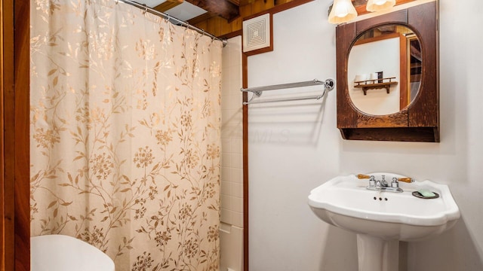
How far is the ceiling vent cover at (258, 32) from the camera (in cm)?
186.4
